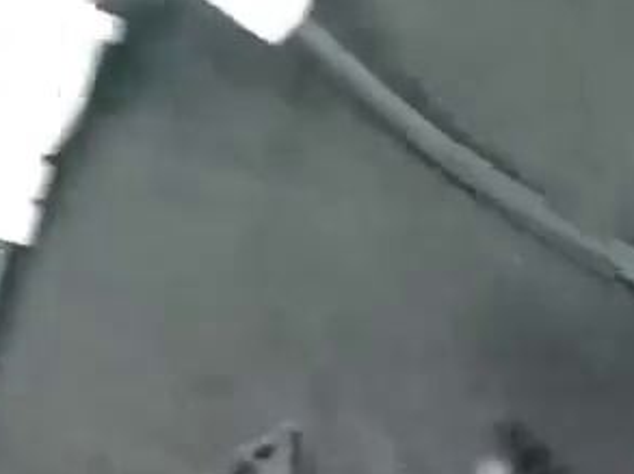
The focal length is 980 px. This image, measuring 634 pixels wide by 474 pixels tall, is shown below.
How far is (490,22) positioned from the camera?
160 millimetres

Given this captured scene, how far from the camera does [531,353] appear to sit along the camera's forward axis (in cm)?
16.3

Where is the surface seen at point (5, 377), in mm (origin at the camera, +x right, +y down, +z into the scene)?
(-53, 24, 171)

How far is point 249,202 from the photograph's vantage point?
16.6cm

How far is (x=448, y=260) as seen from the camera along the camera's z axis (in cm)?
16.3

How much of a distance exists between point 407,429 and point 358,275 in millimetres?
28

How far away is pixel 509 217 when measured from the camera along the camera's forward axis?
0.16m

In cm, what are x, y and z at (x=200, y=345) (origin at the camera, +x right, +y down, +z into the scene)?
(-2.0, 1.8, 16.8)

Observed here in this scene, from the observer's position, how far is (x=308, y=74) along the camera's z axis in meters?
0.16

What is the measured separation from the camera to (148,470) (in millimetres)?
170

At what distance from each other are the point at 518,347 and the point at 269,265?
44mm

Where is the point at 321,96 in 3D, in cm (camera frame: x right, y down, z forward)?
(0.1, -2.3, 16.3)

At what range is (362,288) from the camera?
6.49 inches

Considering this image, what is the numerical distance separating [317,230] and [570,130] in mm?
45

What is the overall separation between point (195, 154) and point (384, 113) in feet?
0.10

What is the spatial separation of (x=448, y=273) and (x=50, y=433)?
2.90 inches

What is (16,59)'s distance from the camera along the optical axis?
0.16 metres

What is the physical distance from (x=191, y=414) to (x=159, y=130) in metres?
0.05
